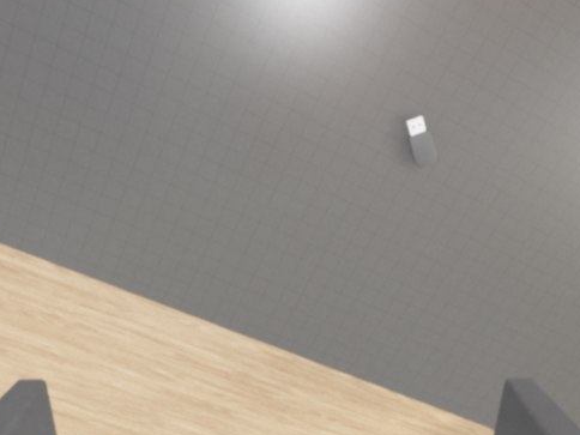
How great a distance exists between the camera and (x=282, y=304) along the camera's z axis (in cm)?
38.7

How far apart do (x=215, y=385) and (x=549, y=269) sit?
106.4 cm

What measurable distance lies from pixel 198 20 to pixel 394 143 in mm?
175

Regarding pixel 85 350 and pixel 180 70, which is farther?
pixel 85 350

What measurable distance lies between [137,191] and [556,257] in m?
0.368

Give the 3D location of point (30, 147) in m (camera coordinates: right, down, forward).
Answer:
(-0.201, -0.054, 0.333)

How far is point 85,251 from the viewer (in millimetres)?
362

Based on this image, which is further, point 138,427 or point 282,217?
point 138,427

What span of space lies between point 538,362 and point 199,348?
0.953 metres

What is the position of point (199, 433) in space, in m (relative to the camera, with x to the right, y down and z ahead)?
(-0.274, 0.653, 1.299)

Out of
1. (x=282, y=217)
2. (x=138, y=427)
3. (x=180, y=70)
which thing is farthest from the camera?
(x=138, y=427)

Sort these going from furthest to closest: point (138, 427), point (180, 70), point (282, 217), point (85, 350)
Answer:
point (138, 427) > point (85, 350) > point (282, 217) > point (180, 70)

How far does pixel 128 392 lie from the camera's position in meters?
1.240

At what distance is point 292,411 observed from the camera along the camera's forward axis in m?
1.289

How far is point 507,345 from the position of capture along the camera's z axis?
1.354 feet

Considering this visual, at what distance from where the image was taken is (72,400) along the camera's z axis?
124.0cm

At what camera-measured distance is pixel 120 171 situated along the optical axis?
1.122 feet

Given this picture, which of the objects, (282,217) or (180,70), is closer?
(180,70)

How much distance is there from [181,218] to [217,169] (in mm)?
52

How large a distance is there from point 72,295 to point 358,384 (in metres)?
0.840

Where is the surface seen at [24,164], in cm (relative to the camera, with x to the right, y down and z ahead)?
(-20.8, -4.1, 33.7)

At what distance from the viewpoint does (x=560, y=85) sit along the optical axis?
1.105 ft

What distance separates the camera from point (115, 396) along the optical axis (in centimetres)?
124.2
